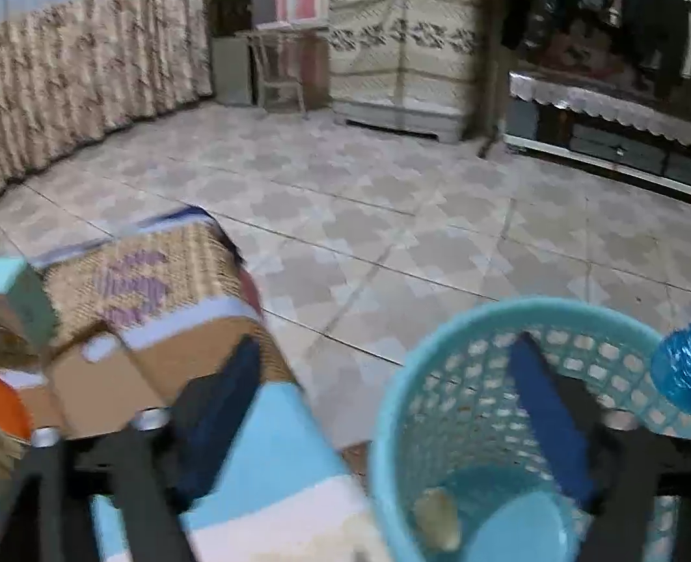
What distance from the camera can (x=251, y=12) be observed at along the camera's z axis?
2.15m

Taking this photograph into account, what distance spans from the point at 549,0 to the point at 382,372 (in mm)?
1535

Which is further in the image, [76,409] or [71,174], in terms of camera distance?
[71,174]

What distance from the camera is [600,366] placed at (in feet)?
0.89

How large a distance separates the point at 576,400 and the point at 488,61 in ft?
6.97

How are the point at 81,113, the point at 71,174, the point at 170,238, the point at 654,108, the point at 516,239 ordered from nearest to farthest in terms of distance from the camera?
the point at 170,238
the point at 516,239
the point at 654,108
the point at 71,174
the point at 81,113

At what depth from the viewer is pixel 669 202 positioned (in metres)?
1.43

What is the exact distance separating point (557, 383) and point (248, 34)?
2.68 meters

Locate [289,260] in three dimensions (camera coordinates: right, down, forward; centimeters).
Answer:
(-16.3, -5.9, 117.0)

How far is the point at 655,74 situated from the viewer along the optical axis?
1.14 m

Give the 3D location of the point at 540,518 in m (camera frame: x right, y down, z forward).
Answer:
(0.196, 0.259, 0.336)

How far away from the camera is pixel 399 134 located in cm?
200.0

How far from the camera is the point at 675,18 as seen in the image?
0.93 m

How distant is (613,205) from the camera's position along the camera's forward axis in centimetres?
139.1

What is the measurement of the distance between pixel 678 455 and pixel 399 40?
78.42 inches

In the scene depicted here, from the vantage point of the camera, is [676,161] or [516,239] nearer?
[516,239]

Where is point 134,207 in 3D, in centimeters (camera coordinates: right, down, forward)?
(-86.5, -27.4, 145.8)

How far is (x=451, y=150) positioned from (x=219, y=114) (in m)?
1.54

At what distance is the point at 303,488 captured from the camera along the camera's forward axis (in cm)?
20.0

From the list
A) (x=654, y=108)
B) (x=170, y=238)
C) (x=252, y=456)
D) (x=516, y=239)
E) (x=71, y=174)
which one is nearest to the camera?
(x=252, y=456)

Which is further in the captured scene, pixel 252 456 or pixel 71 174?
pixel 71 174

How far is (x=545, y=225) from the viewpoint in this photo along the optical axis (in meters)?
1.29

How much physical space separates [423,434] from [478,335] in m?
0.08
